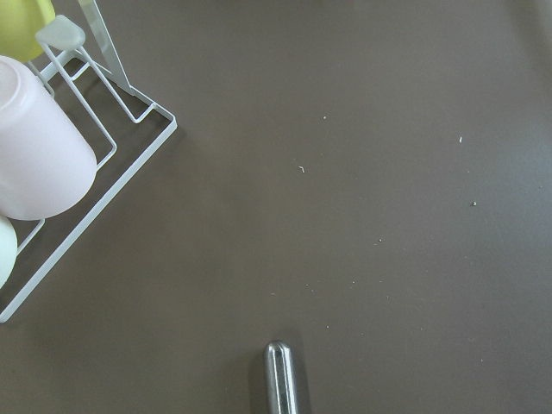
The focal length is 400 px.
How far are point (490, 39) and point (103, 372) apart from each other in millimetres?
535

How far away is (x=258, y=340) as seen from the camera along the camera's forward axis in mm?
343

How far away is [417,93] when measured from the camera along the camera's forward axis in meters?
0.437

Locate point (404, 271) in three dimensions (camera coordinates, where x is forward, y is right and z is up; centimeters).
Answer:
(37.6, 12.0, -5.8)

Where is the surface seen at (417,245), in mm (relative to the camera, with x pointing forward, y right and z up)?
(385, 135, -35)

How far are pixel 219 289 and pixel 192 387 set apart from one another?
8.1cm

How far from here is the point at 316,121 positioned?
0.413 meters

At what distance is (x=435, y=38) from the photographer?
1.519 ft

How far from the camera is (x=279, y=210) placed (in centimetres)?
38.0

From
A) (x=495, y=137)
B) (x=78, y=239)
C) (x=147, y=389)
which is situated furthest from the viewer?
(x=495, y=137)

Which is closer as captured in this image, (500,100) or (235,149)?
(235,149)

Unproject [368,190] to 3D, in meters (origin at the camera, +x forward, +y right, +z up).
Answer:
(0.396, 0.091, 0.019)

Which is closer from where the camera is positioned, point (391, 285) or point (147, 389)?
point (147, 389)

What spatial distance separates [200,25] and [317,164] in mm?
200

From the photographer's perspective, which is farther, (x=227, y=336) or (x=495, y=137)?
(x=495, y=137)

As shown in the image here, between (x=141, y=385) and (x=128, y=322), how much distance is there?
51 millimetres

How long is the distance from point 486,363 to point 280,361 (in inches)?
7.40

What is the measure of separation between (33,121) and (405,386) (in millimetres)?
341

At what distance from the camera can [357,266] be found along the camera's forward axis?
372 mm

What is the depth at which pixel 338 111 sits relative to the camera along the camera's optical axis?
41.9cm

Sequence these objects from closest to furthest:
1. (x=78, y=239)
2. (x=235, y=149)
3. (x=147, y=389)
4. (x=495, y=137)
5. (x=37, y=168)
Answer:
(x=37, y=168), (x=147, y=389), (x=78, y=239), (x=235, y=149), (x=495, y=137)

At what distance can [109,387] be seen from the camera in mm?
319

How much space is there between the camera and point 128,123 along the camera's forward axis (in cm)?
38.6
